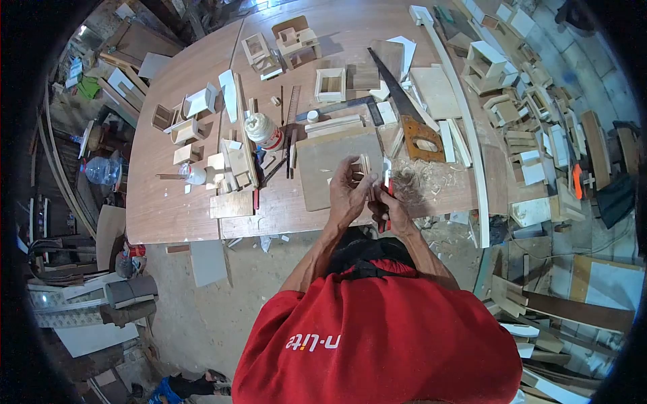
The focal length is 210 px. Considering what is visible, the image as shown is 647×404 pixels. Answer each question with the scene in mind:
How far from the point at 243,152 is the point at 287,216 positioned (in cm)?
25.8

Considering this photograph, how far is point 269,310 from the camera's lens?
1.157ft

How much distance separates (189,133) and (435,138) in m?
0.860

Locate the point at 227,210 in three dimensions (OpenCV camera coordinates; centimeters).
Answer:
(-35.3, 0.3, 61.5)

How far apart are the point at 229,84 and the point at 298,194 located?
57.6 cm

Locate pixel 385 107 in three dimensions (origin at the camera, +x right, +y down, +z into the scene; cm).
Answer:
(15.7, -31.5, 57.2)

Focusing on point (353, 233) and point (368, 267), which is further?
point (353, 233)

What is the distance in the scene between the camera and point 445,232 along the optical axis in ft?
4.159

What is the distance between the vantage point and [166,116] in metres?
0.673

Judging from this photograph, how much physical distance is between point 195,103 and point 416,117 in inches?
32.07

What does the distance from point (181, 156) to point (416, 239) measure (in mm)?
806

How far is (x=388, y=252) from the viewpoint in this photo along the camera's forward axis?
46.9 cm

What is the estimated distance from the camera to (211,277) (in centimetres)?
113.1

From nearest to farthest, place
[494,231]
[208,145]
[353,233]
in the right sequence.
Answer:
[208,145], [353,233], [494,231]

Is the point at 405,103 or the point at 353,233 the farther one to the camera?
the point at 353,233

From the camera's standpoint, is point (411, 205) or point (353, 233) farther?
point (353, 233)

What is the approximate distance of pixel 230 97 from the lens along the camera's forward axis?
0.655 m

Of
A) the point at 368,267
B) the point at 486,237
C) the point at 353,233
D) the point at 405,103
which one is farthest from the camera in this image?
the point at 353,233

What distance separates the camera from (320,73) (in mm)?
568

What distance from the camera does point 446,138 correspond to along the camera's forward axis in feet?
1.768

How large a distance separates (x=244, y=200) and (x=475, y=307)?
65.1 cm

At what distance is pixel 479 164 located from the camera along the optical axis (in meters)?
0.495

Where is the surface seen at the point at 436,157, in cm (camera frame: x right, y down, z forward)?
(28.9, -14.6, 52.9)
